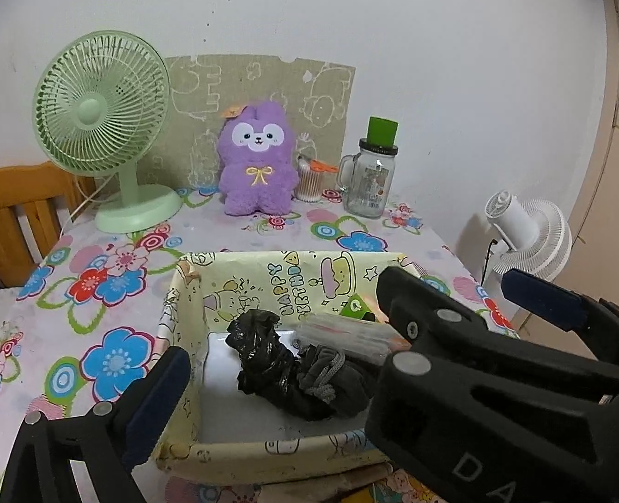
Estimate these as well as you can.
From the lens, pixel [118, 231] is about 15.4 in away.
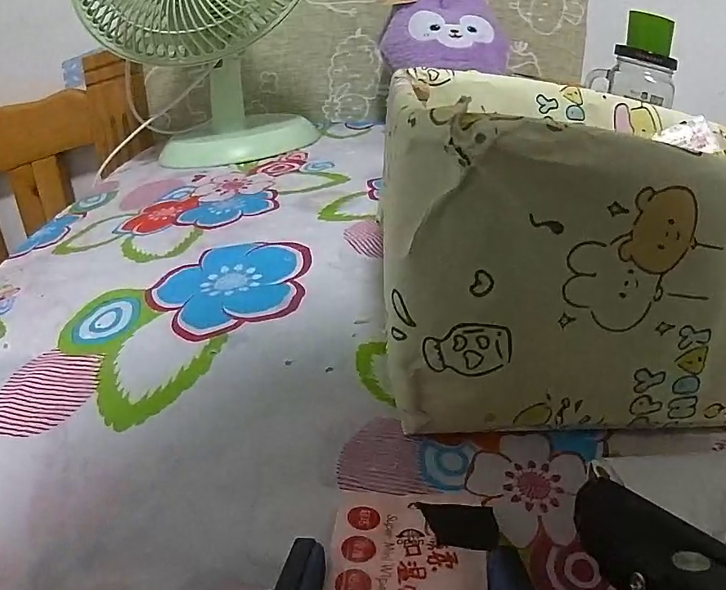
From the lens, pixel [91, 324] is about 9.0 in away.
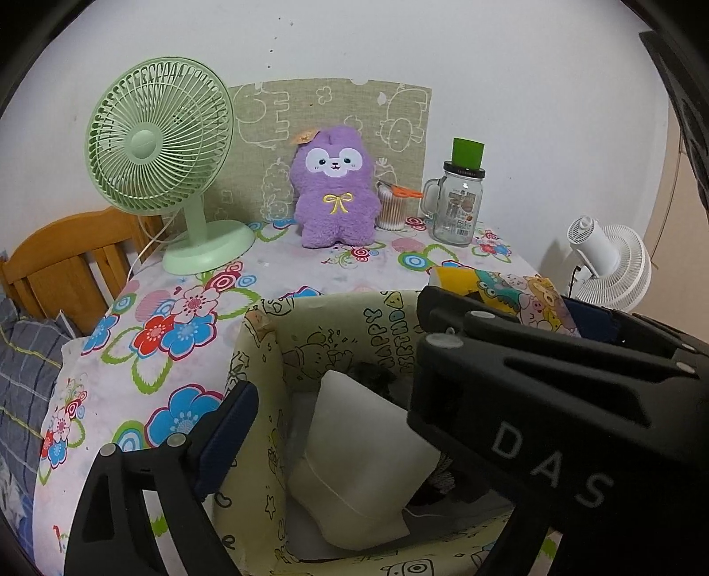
From the lens, pixel [470, 137] is about 17.7 in away.
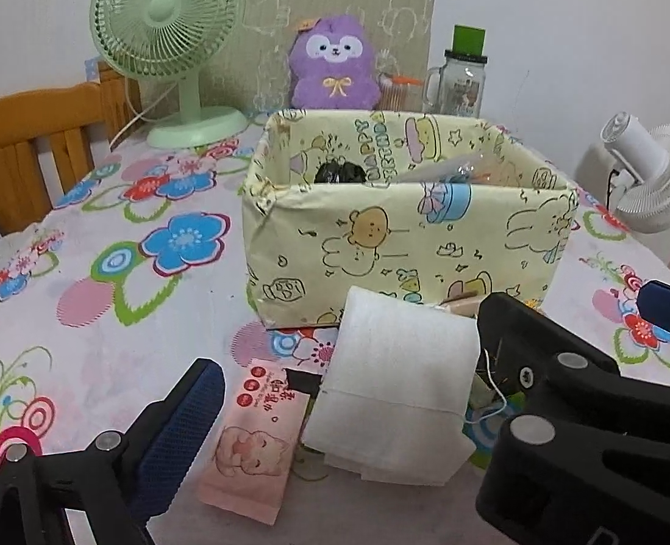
From the lens, pixel [297, 35] is about 22.3 in away.
